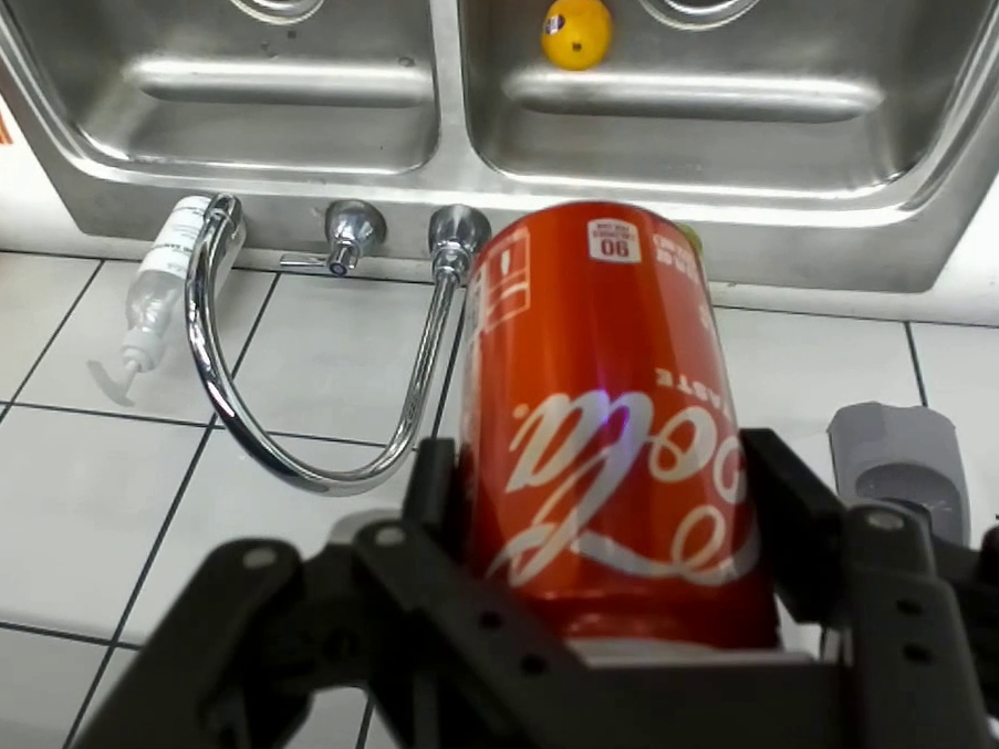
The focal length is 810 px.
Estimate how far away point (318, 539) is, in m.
0.640
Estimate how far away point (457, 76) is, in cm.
63.7
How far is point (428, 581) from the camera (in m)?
0.105
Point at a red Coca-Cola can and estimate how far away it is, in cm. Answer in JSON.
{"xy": [604, 387], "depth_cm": 14.1}
